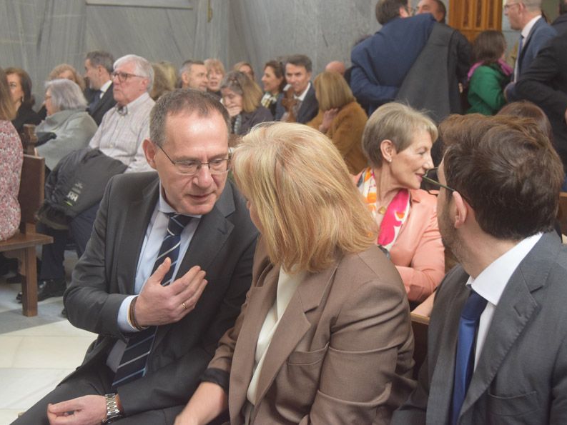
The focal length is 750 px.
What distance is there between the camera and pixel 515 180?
1.65 m

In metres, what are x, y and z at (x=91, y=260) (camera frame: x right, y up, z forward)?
(-0.66, -0.17, 2.59)

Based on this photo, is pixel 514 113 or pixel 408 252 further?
pixel 514 113

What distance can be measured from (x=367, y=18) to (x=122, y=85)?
12.6 feet

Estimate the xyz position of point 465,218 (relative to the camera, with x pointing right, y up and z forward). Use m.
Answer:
(0.42, -0.01, 1.74)

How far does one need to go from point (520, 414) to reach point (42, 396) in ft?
9.83

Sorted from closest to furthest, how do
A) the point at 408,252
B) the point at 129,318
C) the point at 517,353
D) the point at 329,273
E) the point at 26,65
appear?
the point at 517,353, the point at 329,273, the point at 129,318, the point at 408,252, the point at 26,65

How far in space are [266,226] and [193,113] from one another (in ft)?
2.11

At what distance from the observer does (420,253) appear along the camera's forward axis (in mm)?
3098

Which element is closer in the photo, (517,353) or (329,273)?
(517,353)

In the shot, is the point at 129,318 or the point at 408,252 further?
the point at 408,252

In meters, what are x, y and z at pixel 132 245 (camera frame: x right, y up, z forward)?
(-0.51, -0.11, 2.51)

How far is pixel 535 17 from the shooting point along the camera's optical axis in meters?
5.23

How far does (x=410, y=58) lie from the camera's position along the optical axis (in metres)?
5.36

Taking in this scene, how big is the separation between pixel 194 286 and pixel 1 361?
8.86ft

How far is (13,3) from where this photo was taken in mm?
9589

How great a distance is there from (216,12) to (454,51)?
6041 mm

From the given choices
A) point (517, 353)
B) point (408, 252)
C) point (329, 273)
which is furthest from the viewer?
point (408, 252)

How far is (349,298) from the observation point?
6.19 ft

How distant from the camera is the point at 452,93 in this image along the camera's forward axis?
17.6 feet

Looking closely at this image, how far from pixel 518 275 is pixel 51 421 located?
1.43 metres

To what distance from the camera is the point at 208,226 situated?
2.46 meters

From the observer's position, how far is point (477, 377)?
1657 mm
